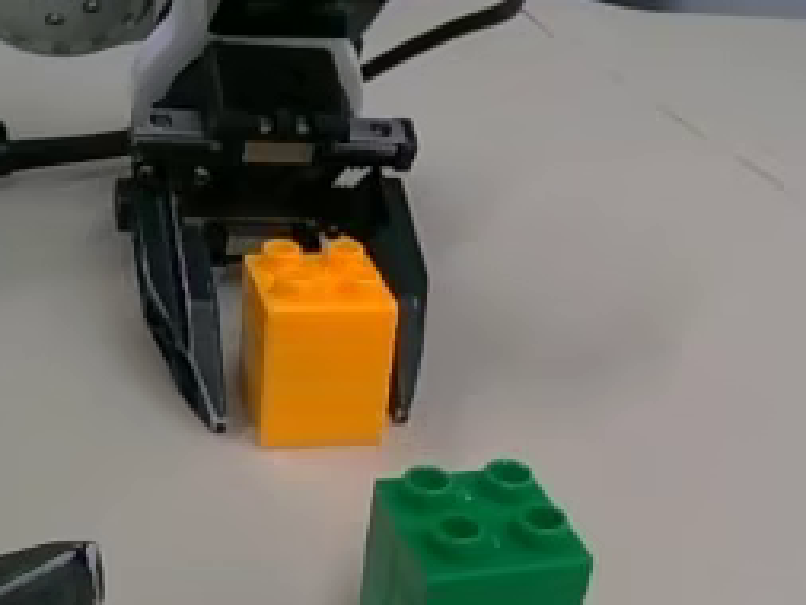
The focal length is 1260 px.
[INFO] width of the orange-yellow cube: 34 mm
